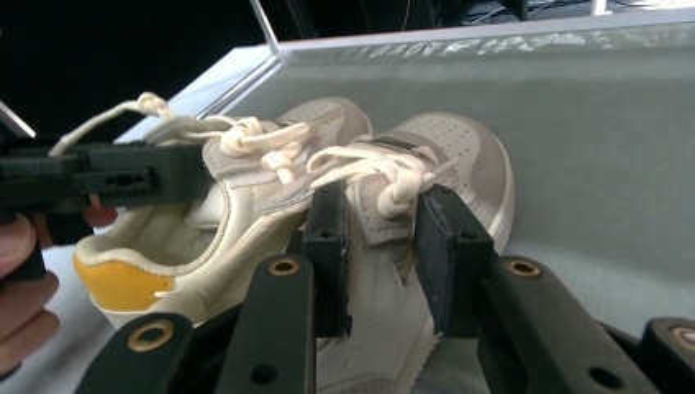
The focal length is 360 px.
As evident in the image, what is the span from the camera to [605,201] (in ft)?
0.532

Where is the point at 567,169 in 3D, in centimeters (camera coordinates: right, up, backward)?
(11.3, 1.4, -18.2)

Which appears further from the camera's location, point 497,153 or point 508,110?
point 508,110

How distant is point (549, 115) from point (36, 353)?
0.344 metres

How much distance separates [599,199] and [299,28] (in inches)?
44.00

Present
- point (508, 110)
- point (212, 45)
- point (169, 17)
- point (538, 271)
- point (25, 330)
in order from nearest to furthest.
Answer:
point (538, 271)
point (25, 330)
point (508, 110)
point (169, 17)
point (212, 45)

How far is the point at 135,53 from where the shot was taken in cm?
84.9

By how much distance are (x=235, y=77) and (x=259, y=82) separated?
2.24 inches

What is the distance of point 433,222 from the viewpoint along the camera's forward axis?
8.3 centimetres

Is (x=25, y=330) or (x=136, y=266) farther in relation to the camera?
(x=25, y=330)

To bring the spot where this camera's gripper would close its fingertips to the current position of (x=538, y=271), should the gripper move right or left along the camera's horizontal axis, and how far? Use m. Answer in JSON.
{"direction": "right", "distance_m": 0.028}

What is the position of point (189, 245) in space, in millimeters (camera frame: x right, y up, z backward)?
(-66, -20, -149)

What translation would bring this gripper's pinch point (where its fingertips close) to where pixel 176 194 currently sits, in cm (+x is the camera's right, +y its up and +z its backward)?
(-7.6, 0.7, -2.7)

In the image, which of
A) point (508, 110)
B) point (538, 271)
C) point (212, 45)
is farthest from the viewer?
point (212, 45)

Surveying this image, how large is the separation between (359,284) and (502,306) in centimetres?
3.5

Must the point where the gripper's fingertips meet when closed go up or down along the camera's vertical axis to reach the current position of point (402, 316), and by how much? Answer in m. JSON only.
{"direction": "down", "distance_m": 0.025}

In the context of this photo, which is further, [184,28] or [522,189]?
[184,28]

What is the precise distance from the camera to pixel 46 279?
6.39 inches

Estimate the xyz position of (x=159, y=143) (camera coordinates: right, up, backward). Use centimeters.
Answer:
(-7.9, 2.2, -15.0)

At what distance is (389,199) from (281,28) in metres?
1.175

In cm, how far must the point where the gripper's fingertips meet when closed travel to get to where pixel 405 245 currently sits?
1.6

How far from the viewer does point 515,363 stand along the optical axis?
61mm

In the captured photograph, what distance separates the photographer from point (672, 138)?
0.174m

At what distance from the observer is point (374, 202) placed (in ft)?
0.308

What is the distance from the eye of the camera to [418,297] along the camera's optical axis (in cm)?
10.0

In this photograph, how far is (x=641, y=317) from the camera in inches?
4.95

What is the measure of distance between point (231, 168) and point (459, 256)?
0.082 m
